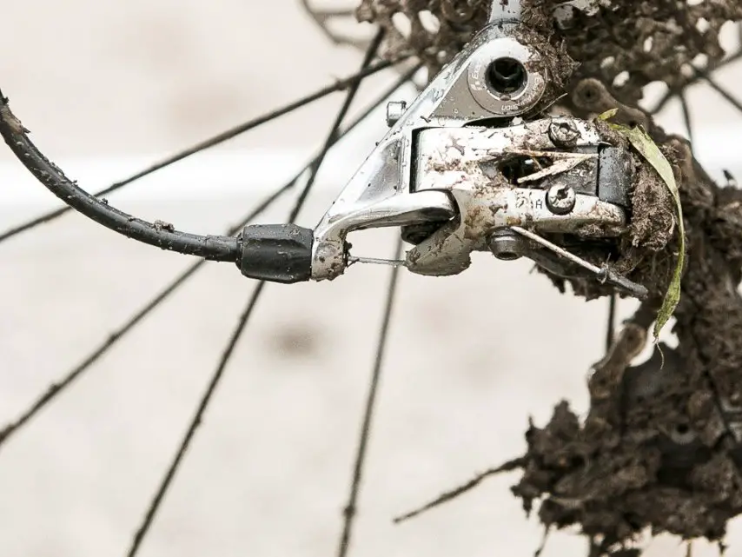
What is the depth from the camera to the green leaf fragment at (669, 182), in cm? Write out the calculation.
Edges: (598, 114), (657, 344)
True size across the line of sight ~ 5.3 cm
Size in pixels = sqrt((657 - 598)**2 + (344 - 114)**2) = 237 px
Focal length ~ 5470 px
Depth = focal length * true size / size in pixels = 5470 * 5.3 / 237 = 122.3 cm
